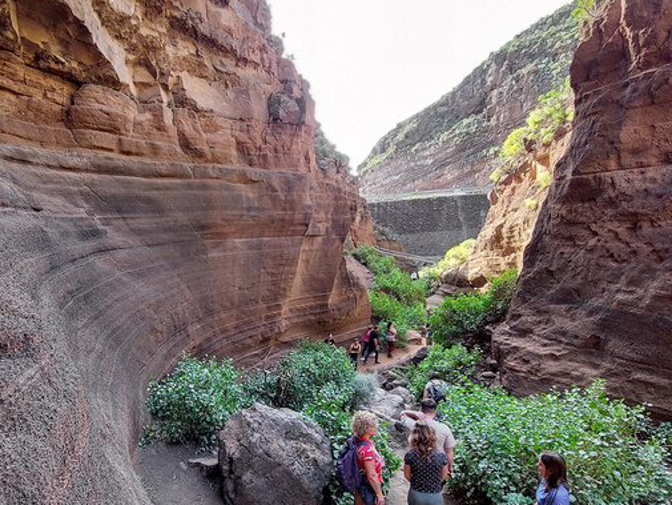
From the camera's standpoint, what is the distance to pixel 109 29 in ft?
17.9

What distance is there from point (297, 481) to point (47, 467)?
255cm

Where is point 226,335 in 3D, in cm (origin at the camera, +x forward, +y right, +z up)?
(709, -209, -156)

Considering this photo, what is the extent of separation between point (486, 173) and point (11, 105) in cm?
3405

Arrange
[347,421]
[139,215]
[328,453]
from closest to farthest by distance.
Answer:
[328,453]
[347,421]
[139,215]

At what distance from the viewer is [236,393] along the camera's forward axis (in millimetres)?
4939

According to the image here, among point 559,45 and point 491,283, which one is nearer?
point 491,283

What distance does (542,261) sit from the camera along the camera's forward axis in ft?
24.6

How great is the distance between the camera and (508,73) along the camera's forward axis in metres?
35.3

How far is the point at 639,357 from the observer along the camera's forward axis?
5.87 m

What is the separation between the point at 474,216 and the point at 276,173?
23.3m

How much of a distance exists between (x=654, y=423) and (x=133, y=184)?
7815 mm

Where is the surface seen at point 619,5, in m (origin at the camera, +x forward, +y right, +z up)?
(7.14, 4.45, 3.92)

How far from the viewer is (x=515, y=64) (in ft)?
115

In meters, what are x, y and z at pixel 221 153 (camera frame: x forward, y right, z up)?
(7.25, -2.20, 1.83)

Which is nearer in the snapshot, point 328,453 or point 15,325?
point 15,325

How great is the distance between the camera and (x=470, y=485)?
13.6 feet

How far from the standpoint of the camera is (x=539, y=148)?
12098 millimetres

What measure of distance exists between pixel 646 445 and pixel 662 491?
57cm

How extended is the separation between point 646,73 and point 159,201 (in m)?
7.54

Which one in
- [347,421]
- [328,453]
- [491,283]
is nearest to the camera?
[328,453]

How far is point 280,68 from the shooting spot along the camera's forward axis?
31.5ft

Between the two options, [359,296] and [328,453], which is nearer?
[328,453]
